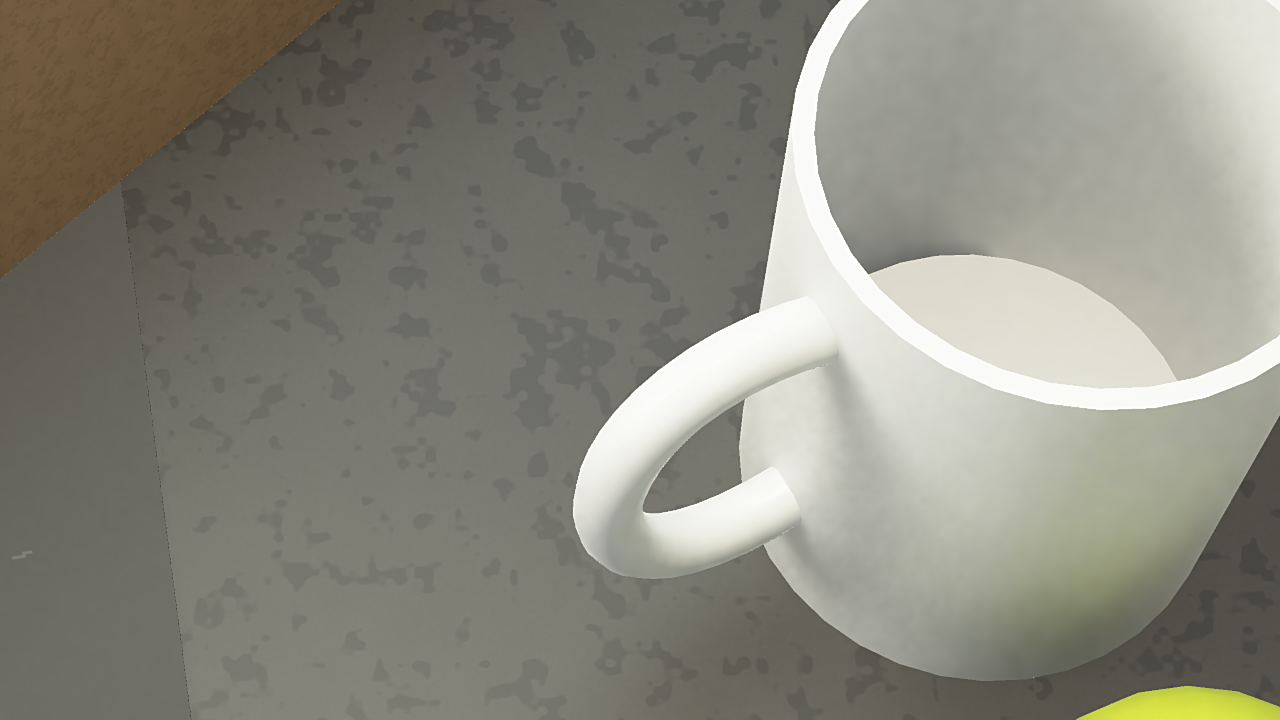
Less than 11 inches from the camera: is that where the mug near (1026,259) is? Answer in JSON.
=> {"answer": false}
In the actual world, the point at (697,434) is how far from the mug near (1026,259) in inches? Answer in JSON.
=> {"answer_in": 2.6}
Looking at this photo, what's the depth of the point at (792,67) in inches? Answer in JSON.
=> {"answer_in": 19.0}
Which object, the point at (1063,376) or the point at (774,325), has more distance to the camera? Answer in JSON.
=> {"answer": "point at (1063,376)"}
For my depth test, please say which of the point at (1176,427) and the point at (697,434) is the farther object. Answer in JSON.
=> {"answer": "point at (697,434)"}
